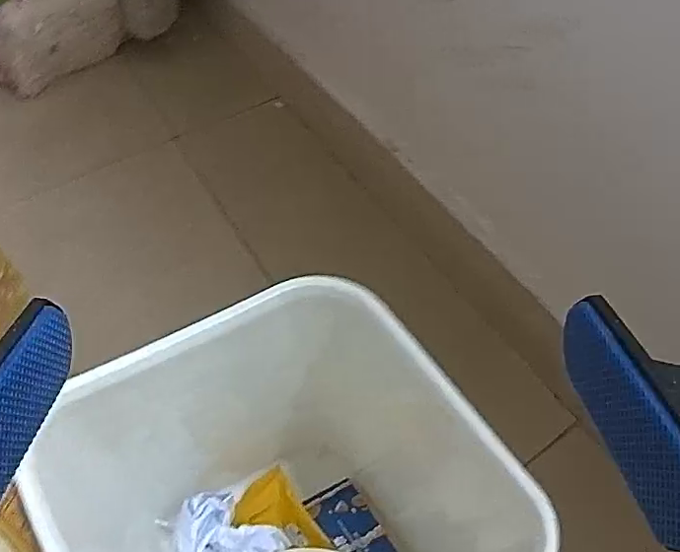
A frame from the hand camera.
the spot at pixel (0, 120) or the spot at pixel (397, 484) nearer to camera the spot at pixel (397, 484)
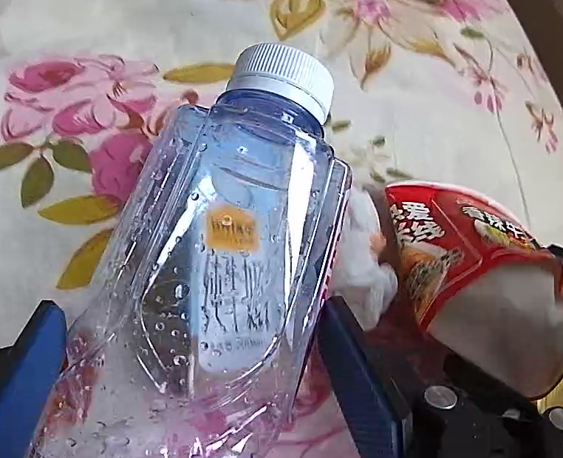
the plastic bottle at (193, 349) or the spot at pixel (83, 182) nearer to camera the plastic bottle at (193, 349)
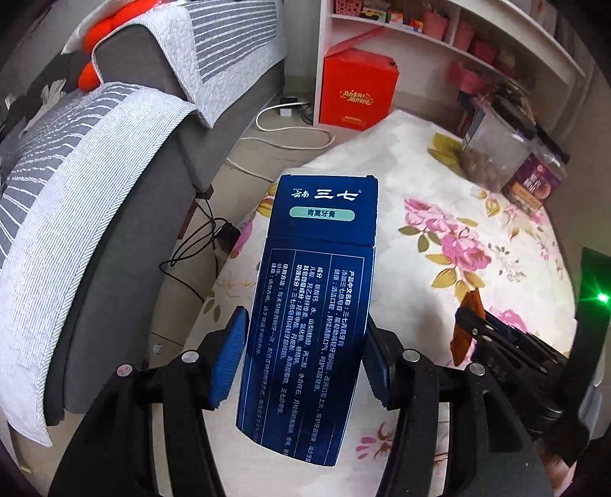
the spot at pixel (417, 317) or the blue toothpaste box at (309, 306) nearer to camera the blue toothpaste box at (309, 306)
